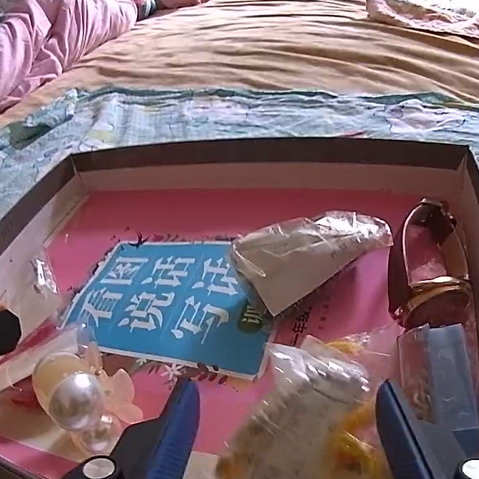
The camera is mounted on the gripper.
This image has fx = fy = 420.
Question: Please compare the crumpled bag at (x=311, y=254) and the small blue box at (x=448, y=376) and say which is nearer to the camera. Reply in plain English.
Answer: Should be the small blue box.

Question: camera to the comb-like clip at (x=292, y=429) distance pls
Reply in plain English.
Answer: Depth: 0.130 m.

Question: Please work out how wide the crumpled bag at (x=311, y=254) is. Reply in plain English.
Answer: 0.032 m, roughly.

